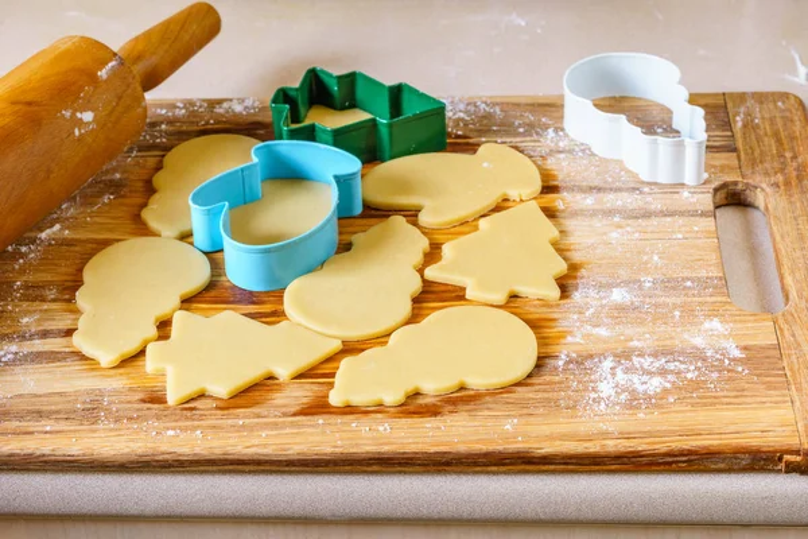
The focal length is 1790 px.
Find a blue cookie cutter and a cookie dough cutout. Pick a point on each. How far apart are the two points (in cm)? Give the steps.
Blue cookie cutter: pixel (249, 190), depth ≈ 86.6 cm
Cookie dough cutout: pixel (439, 357), depth ≈ 78.1 cm
Difference across the image ≈ 11.8 cm
Depth difference = 86.6 − 78.1 = 8.5 cm
Distance = √(difference across the image² + depth difference²) = √(11.8² + 8.5²) = 14.5 cm
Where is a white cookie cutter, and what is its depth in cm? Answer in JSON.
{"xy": [626, 134], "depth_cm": 90.0}
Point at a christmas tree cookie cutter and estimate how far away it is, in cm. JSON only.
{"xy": [368, 135], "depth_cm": 90.6}
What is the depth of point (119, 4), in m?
1.127
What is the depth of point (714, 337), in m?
0.793
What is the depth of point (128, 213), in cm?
89.0
